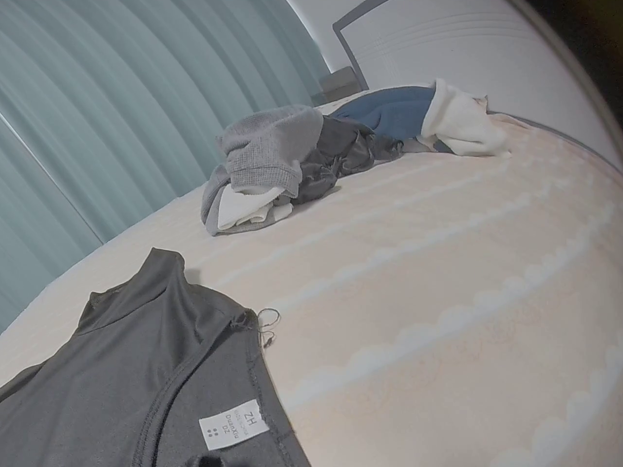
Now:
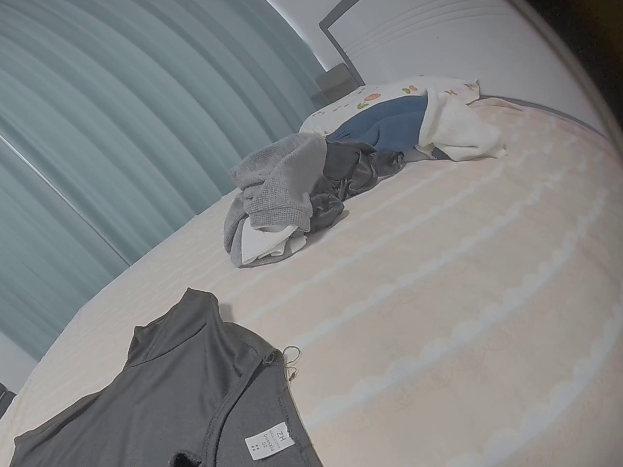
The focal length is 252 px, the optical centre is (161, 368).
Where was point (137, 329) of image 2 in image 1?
[93, 295]
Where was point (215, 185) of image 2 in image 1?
[202, 171]
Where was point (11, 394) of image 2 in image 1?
out of view
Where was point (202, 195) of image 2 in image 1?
[187, 180]
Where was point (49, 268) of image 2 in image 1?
[21, 241]
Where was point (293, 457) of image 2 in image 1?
[266, 450]
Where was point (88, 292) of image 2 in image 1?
[60, 269]
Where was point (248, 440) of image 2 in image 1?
[203, 423]
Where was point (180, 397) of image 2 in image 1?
[126, 366]
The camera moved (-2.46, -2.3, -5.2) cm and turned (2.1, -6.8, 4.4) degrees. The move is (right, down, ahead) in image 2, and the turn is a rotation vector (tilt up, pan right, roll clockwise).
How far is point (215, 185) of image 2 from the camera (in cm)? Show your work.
In image 1: (202, 171)
Lens distortion: too large to triangulate
Estimated depth: about 124.0 cm
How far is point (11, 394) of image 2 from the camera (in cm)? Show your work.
In image 1: out of view, so can't triangulate
Estimated depth: about 227.9 cm
